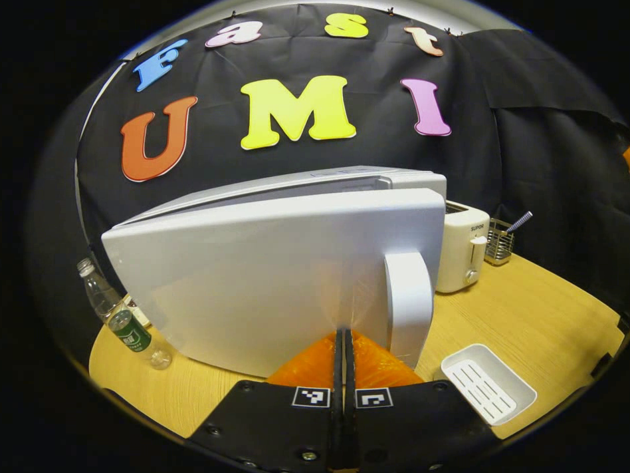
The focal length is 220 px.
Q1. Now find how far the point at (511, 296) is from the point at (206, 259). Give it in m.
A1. 0.462 m.

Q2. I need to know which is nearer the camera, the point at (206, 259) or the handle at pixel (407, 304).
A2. The handle at pixel (407, 304).

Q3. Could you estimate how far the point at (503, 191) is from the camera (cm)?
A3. 62.5 cm.

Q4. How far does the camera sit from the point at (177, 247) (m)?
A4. 0.126 m.

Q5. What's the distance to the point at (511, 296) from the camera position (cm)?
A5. 25.3 cm.

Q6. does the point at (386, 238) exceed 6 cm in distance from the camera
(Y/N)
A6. Y.

